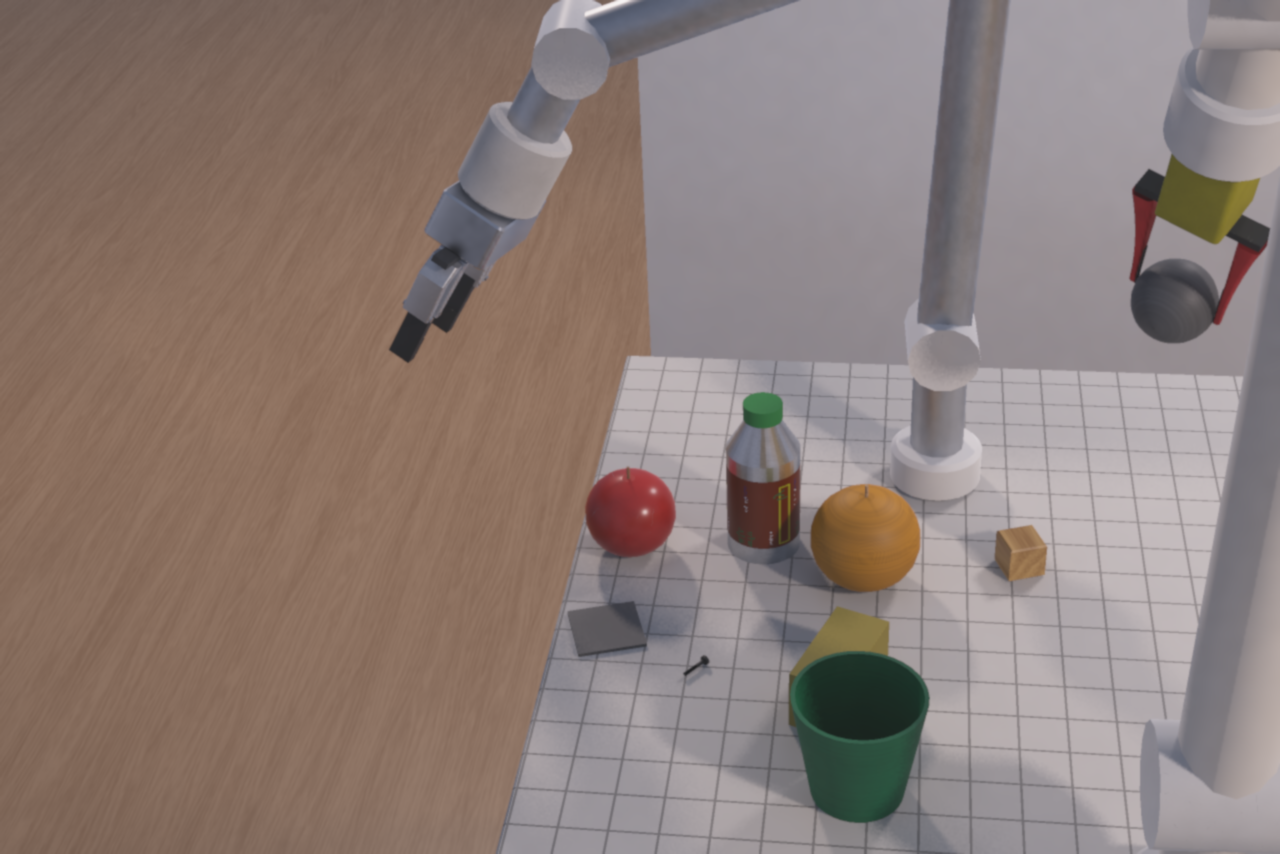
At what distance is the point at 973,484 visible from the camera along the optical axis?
1527 millimetres

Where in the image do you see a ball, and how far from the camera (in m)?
[1174, 300], 1.238 m

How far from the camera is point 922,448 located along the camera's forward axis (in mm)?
1516

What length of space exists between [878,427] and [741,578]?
23.7cm

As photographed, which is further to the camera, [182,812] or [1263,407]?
[182,812]

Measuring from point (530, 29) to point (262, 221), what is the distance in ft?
3.589

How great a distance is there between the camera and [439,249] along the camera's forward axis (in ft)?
4.697

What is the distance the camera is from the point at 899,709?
49.19 inches

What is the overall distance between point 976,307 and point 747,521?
554mm

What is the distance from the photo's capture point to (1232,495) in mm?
936

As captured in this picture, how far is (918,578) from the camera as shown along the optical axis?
4.737 ft

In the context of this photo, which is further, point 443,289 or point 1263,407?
point 443,289

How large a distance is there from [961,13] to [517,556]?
1.674 meters

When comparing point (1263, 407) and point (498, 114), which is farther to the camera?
point (498, 114)

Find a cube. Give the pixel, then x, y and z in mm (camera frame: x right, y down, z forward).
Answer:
[1020, 552], at (285, 94, 1421)

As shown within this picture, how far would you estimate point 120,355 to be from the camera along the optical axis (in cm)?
341.2

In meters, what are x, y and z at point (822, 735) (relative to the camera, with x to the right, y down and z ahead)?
(0.114, 0.193, 1.186)

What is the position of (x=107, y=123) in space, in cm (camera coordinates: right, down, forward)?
(-119.7, -68.2, 427.0)

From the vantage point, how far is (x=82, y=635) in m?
2.752
